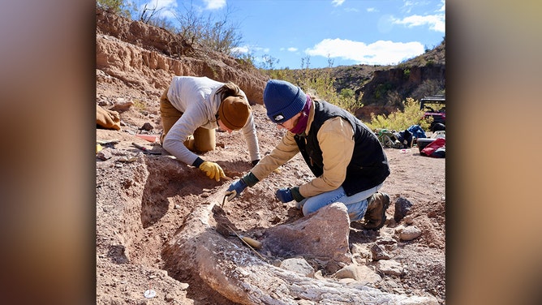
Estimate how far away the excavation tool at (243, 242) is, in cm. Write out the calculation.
Opposite edges: (220, 223), (266, 260)
Real size parallel to the image plane ≈ 31.9 cm
Size in the image = sqrt((266 - 220)^2 + (260 - 223)^2) = 59 px
Focal length ≈ 370 px
Depth = focal length * real size / size in the image = 370 * 31.9 / 59 = 200.1 cm
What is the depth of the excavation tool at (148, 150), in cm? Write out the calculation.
Opposite edges: (132, 145), (162, 153)
Real size parallel to the image plane ≈ 25.5 cm
Size in the image = sqrt((162 - 132)^2 + (153 - 145)^2) = 31 px
Depth = focal length * real size / size in the image = 370 * 25.5 / 31 = 304.4 cm
